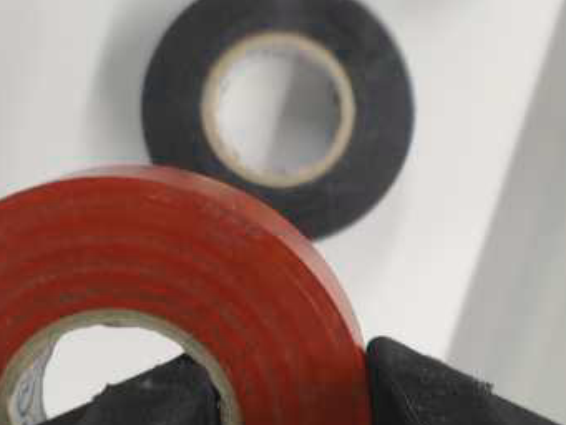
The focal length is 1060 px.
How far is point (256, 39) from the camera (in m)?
0.258
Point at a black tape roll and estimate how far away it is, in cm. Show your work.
Location: (301, 10)
Edge pixels: (164, 36), (405, 151)
Size in the image = √((405 - 164)² + (151 - 36)²) = 267 px
Real size ≈ 6.5 cm
Distance = focal length × real size / size in the image = 1060 × 6.5 / 267 = 25.8 cm
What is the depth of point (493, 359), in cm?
28.3
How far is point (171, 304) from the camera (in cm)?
14.3
